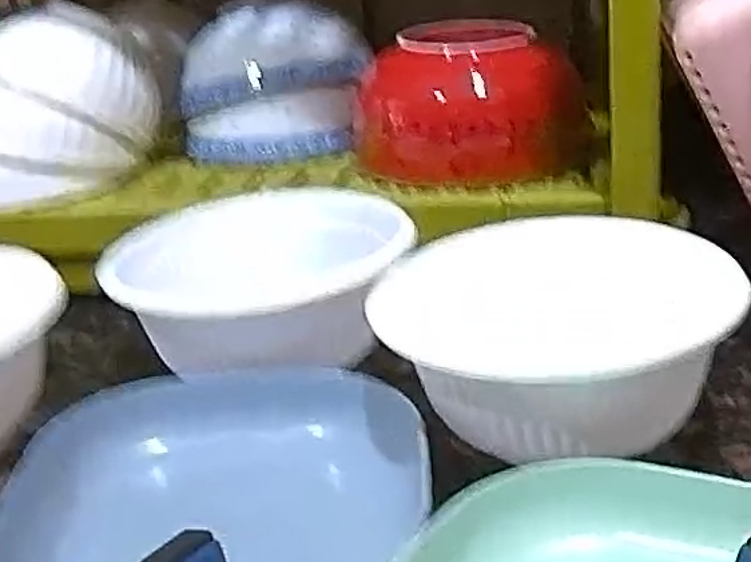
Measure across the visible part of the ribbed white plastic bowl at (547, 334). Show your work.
Physical size ~ 10.6 cm
Edges: (391, 348), (735, 328)
Size in pixels = sqrt((735 - 391)**2 + (348 - 328)**2) = 345 px
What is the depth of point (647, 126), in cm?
40.7
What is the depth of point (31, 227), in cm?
47.3
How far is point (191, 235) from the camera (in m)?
0.433
